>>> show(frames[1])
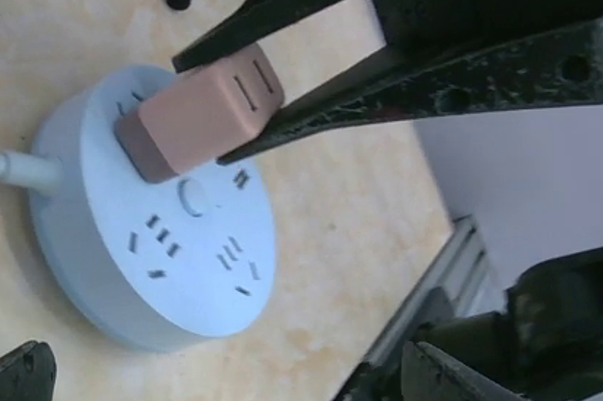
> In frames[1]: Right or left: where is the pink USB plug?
left
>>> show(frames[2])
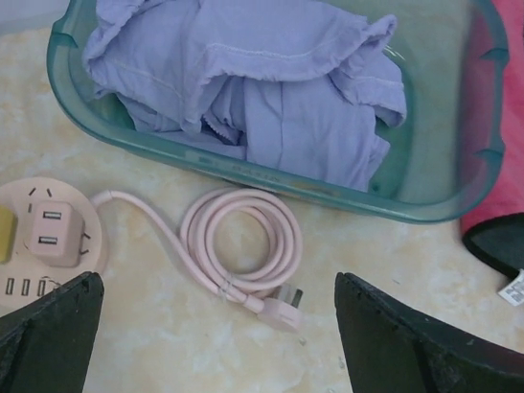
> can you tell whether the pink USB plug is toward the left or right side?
left
